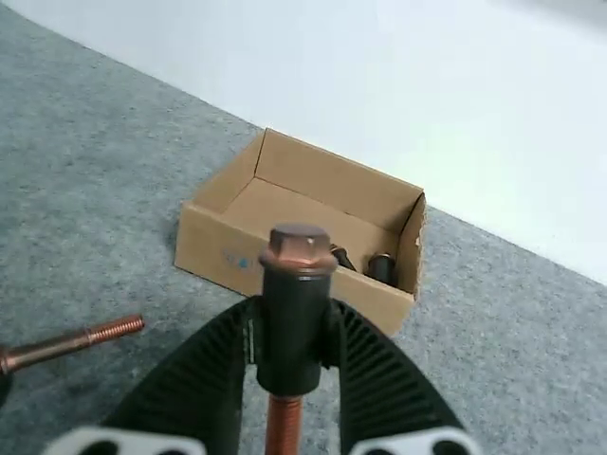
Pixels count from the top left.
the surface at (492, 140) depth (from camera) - 16.2 in.
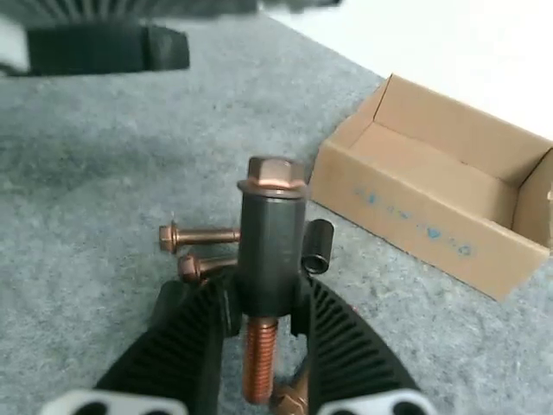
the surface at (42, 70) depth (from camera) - 4.9 in.
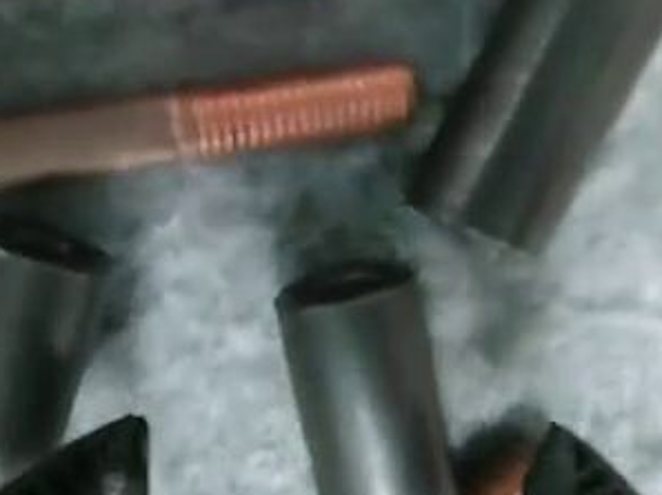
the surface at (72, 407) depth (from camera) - 5.0 in.
